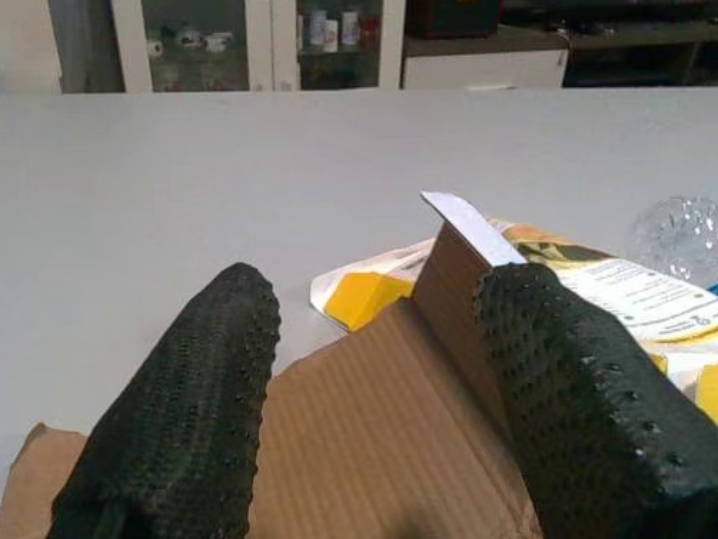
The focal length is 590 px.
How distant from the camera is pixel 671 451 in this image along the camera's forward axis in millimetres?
62

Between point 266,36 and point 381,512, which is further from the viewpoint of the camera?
point 266,36

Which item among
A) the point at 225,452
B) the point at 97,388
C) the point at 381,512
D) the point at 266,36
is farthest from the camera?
the point at 266,36

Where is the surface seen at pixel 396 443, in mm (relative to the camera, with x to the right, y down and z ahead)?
(12, 58, 198)

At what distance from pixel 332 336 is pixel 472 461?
110 millimetres

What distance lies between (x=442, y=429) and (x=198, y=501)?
0.145m

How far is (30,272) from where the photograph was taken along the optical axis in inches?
12.19

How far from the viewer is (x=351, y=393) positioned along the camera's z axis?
221mm

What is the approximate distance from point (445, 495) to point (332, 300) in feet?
0.428

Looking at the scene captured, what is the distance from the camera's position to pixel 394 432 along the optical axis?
20.2 centimetres

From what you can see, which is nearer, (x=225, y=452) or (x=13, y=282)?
(x=225, y=452)

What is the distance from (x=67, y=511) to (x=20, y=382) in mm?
217

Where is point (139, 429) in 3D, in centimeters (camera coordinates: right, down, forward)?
(-2.4, 1.7, 6.2)

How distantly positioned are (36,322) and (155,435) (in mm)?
252

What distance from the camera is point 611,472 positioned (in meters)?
0.064

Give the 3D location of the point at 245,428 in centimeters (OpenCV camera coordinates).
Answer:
(-1.5, 2.1, 7.6)

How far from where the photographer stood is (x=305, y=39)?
1.353m

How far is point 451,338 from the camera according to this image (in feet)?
0.716

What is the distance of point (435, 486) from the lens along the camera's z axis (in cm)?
18.2

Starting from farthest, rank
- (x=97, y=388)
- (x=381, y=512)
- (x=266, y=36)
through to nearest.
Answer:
(x=266, y=36), (x=97, y=388), (x=381, y=512)

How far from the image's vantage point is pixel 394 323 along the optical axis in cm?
23.9

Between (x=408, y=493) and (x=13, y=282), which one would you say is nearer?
(x=408, y=493)

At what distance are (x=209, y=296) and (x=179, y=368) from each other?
0.020 m
